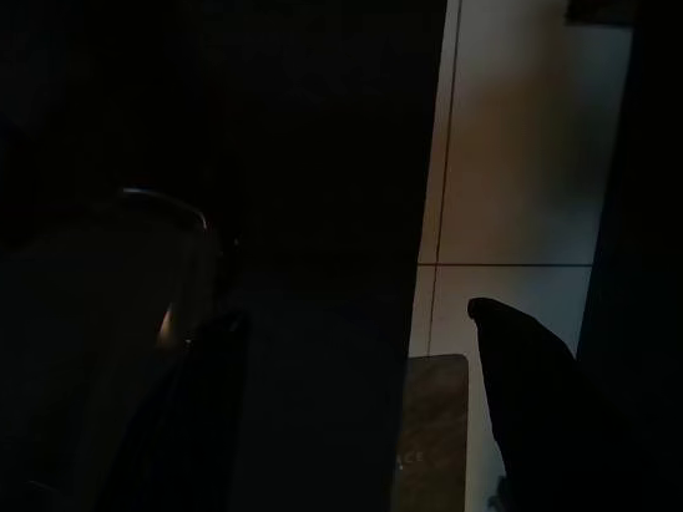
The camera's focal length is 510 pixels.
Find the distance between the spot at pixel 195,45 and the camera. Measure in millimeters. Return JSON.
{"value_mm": 587}
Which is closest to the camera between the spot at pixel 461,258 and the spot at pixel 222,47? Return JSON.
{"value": "spot at pixel 222,47"}
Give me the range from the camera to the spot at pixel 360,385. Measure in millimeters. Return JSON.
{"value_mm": 739}
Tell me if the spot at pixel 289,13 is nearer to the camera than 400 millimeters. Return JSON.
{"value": false}
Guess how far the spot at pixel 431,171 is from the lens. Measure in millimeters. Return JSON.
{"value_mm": 671}
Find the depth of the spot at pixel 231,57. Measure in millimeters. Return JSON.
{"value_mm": 594}
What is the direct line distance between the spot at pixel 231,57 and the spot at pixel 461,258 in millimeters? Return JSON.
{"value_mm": 406}
